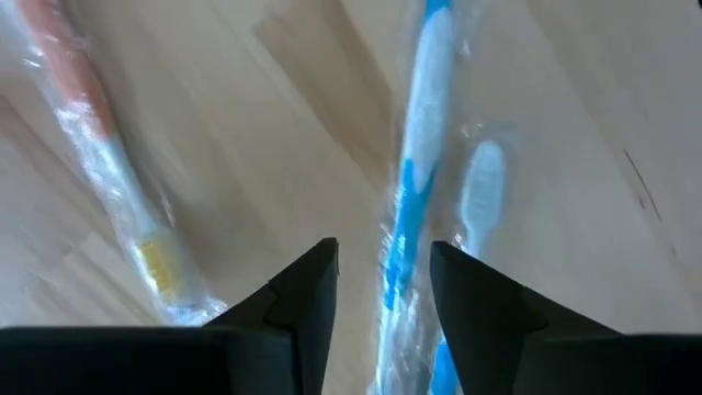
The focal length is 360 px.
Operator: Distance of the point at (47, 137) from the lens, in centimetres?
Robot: 12.7 centimetres
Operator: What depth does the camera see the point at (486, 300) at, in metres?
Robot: 0.070 metres
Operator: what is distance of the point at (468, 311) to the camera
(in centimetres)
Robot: 7.8 centimetres
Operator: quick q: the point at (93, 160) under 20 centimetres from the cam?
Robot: yep
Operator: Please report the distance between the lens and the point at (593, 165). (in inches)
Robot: 5.5 inches
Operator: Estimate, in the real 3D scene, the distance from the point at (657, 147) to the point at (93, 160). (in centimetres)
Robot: 21.6 centimetres
